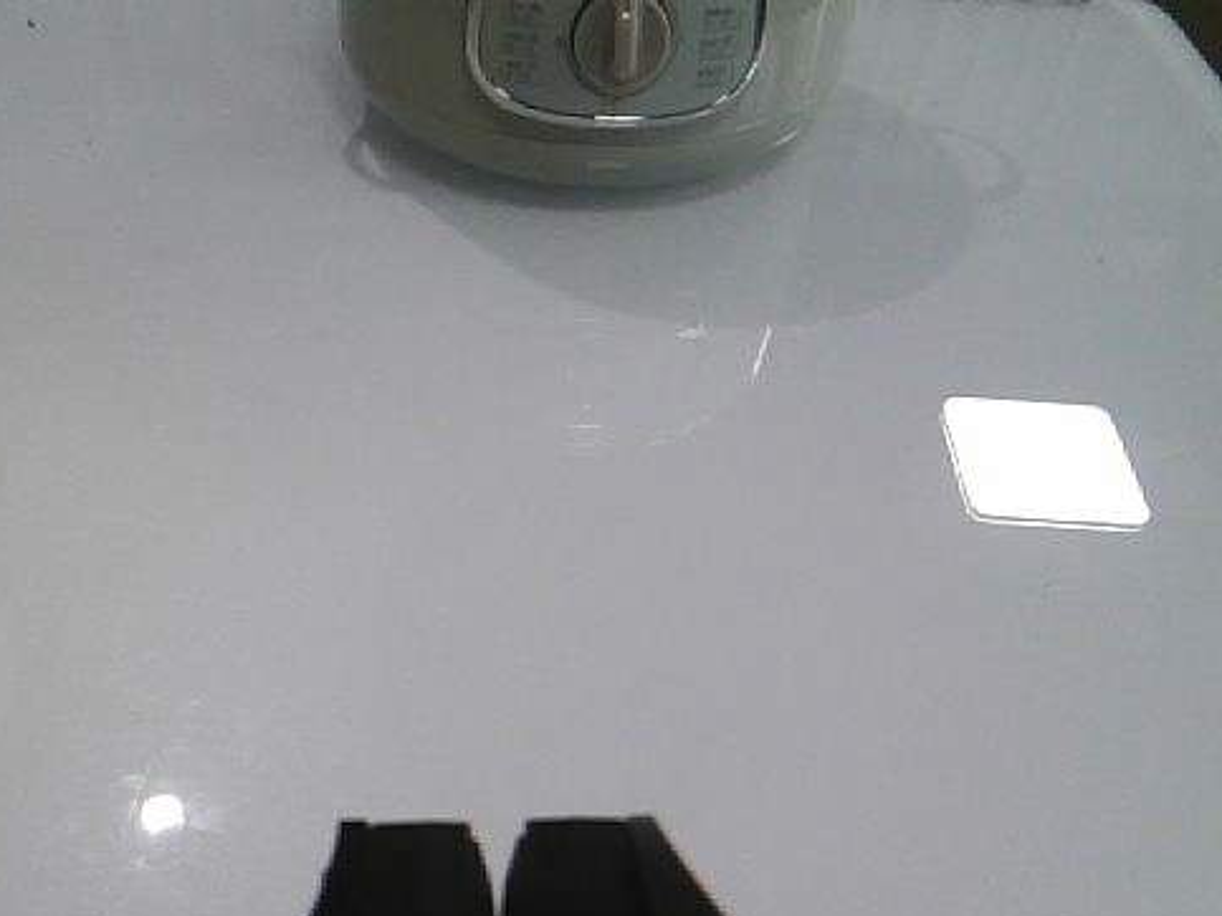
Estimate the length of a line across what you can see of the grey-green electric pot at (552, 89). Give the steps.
Actual span ≈ 20.7 cm
Edge pixels: (370, 92), (826, 92)
Span in pixels = 826 - 370 = 456 px
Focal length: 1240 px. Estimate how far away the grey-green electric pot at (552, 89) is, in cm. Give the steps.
Distance from the camera = focal length * actual span / span in pixels = 1240 * 20.7 / 456 = 56.3 cm
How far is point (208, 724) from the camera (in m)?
0.371
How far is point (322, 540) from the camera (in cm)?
42.2
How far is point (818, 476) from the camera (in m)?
0.452
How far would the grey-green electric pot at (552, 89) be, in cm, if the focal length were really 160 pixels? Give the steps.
Distance from the camera = focal length * actual span / span in pixels = 160 * 20.7 / 456 = 7.3 cm
